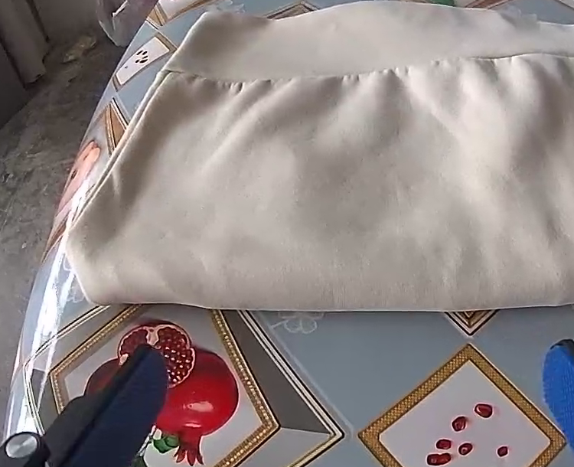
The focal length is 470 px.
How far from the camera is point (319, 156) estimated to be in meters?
0.253

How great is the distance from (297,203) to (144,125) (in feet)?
0.418

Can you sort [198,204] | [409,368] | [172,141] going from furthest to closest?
[172,141] → [198,204] → [409,368]

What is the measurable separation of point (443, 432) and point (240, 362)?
0.326 feet

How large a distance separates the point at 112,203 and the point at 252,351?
0.385 ft

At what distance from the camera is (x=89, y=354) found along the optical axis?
234 millimetres

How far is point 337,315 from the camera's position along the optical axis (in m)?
0.227

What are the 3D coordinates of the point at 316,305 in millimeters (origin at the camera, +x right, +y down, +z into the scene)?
(13, 34, 217)

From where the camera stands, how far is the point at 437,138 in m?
0.250

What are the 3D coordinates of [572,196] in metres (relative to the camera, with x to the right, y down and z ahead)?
(0.143, -0.018, 0.205)

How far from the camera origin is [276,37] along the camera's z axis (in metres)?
0.343

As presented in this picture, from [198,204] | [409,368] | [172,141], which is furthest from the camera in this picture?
[172,141]

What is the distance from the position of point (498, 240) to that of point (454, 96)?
10.3 centimetres

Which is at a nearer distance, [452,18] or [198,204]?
[198,204]

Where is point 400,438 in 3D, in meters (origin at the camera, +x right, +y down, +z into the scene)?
(0.047, 0.089, 0.185)

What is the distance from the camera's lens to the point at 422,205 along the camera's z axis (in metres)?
0.224

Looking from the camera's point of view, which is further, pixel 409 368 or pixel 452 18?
pixel 452 18

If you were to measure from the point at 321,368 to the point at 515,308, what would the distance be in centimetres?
10.0

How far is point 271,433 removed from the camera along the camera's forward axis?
0.645 ft

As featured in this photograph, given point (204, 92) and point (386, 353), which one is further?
point (204, 92)

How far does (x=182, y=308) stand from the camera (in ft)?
0.798

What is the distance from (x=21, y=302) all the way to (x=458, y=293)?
3.026ft

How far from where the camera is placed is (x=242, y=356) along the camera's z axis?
0.731 ft
